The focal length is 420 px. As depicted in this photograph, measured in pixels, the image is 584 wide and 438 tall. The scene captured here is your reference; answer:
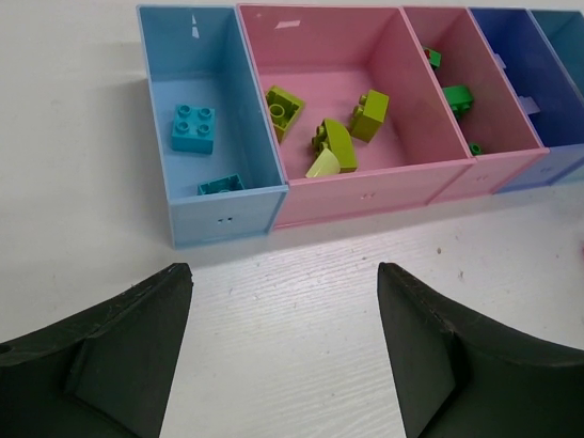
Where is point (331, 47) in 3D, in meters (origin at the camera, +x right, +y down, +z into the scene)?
(0.037, -0.158, 0.387)

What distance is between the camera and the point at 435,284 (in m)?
0.341

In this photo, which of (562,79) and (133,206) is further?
(562,79)

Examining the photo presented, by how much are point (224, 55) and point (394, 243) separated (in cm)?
21.3

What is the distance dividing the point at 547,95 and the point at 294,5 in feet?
0.860

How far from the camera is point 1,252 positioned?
0.277 m

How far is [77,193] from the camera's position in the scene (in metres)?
0.306

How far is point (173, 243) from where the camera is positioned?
0.298 m

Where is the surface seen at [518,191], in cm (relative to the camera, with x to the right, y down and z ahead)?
(22.2, -2.7, 40.5)

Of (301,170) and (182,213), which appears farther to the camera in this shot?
(301,170)

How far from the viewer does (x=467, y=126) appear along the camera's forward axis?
40.7 cm

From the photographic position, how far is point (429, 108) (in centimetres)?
34.8

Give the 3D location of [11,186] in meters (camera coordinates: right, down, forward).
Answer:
(-0.200, -0.023, 0.298)

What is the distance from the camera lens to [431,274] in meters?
0.344

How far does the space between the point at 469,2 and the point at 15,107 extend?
513 millimetres

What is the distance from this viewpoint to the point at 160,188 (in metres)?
0.322

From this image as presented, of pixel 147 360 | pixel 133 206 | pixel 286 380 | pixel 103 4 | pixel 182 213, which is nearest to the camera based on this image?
pixel 147 360

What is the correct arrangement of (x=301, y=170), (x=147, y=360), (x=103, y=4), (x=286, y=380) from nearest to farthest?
(x=147, y=360), (x=286, y=380), (x=301, y=170), (x=103, y=4)

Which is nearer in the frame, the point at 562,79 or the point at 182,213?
the point at 182,213

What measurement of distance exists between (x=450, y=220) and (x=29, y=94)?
365 mm

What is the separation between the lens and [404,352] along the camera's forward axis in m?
0.111

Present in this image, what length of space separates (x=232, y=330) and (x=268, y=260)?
2.33 inches

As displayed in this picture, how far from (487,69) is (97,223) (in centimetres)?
35.4
